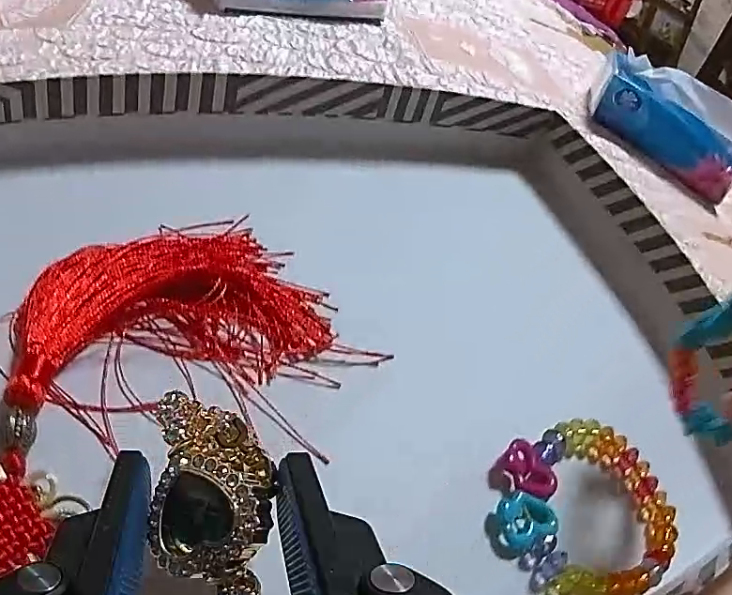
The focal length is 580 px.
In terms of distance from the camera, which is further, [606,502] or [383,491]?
[606,502]

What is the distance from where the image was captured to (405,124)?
268mm

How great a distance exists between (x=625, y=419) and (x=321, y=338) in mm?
126

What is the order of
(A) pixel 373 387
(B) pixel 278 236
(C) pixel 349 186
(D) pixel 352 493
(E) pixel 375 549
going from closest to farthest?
(E) pixel 375 549, (D) pixel 352 493, (A) pixel 373 387, (B) pixel 278 236, (C) pixel 349 186

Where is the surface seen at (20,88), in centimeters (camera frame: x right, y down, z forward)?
(-12.3, -8.2, 17.8)

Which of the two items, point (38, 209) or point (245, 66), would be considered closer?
point (38, 209)

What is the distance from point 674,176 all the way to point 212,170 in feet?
1.254

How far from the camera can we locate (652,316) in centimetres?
25.2

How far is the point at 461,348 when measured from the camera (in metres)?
0.203

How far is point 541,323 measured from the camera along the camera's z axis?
229 mm

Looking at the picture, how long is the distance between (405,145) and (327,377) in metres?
0.144

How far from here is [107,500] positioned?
0.288 feet

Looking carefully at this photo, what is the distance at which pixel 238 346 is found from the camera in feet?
0.564

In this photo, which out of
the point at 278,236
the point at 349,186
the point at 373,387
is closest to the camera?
the point at 373,387

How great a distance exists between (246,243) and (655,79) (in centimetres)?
39.3

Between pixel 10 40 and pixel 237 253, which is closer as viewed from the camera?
pixel 237 253

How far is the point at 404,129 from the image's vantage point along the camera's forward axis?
0.270 metres

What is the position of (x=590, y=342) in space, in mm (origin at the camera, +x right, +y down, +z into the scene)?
(97, 17, 232)

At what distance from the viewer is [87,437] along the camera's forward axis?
136 mm

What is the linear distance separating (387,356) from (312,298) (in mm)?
32

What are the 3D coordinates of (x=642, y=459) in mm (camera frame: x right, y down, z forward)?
(110, 58, 199)

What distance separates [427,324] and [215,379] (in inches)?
3.15

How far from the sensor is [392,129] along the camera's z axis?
26.7 centimetres
